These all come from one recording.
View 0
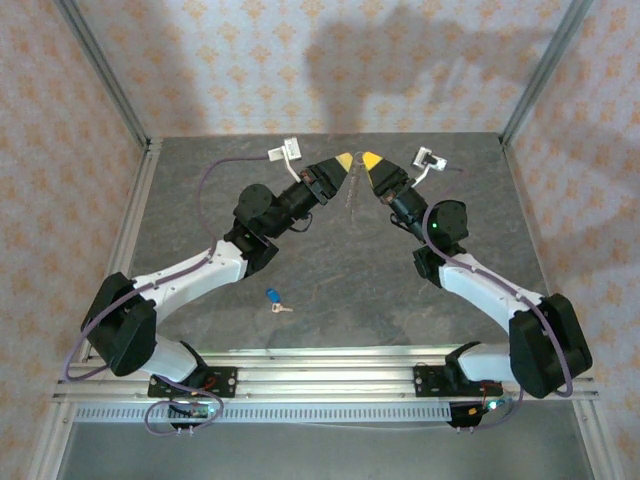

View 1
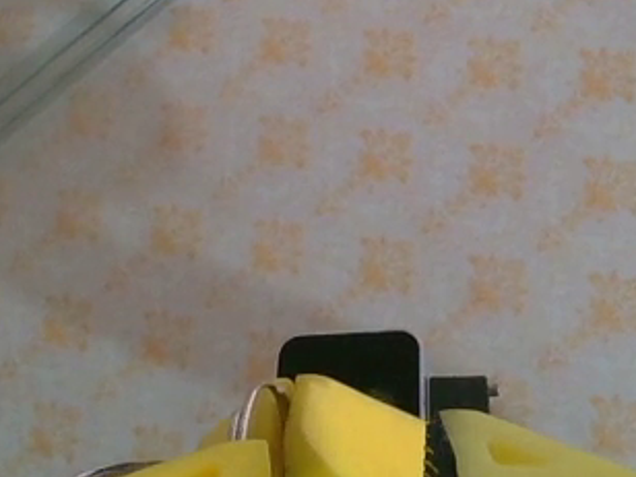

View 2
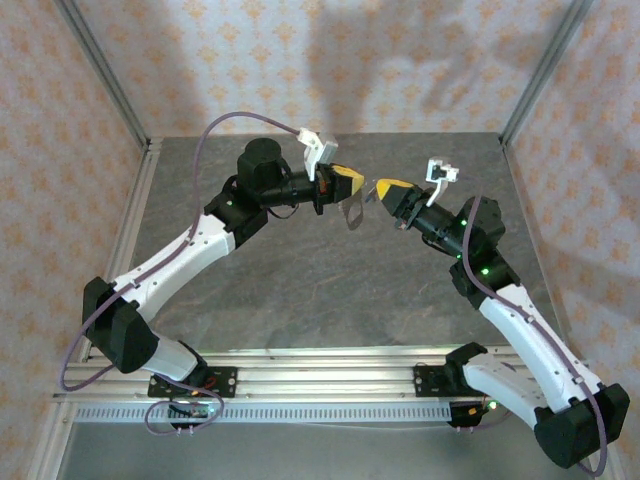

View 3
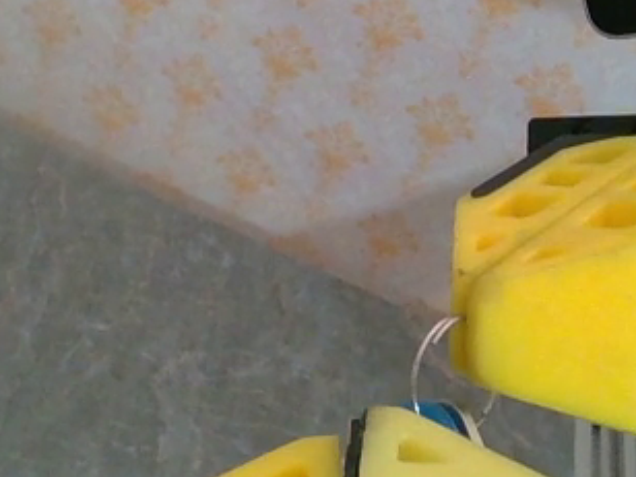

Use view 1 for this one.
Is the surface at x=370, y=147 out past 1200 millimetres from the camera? No.
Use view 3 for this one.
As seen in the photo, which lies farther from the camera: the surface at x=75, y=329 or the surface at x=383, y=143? The surface at x=383, y=143.
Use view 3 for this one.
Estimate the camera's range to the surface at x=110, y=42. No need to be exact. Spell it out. Seven hundred twenty-three millimetres.
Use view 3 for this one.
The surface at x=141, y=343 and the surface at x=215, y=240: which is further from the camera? The surface at x=215, y=240.
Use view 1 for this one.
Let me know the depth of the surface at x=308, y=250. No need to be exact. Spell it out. Six hundred ninety-eight millimetres.
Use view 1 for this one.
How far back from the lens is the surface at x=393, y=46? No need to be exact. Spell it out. Seven hundred seven millimetres.
